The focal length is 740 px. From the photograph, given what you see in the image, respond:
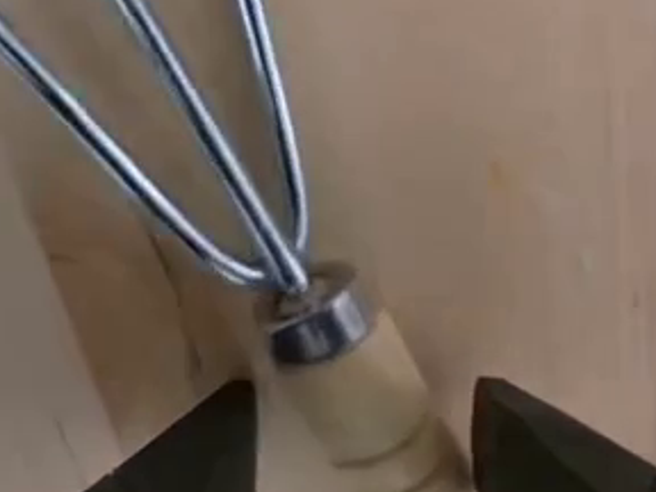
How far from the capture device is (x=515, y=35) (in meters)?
0.107

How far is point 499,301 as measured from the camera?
11.9 cm

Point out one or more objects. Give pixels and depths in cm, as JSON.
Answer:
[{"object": "hand rake", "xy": [263, 267], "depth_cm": 10.3}]

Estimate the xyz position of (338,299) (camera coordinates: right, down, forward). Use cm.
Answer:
(0.1, 0.7, 9.8)

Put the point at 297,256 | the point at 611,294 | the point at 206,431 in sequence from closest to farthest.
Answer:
the point at 206,431 → the point at 297,256 → the point at 611,294

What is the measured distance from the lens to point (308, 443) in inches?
4.56

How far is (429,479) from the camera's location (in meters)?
0.112

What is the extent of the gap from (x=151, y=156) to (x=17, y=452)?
0.050m

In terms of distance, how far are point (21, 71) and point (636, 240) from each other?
95 millimetres

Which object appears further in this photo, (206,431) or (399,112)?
(399,112)

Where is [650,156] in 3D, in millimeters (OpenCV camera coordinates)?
(50, -14, 117)

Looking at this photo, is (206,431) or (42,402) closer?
(206,431)

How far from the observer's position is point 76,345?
106 mm

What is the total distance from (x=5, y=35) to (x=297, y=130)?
39mm

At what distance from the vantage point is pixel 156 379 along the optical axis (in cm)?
10.9

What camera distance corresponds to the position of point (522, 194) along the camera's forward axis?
11.4 centimetres

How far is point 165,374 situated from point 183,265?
18 millimetres

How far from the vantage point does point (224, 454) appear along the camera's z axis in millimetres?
77
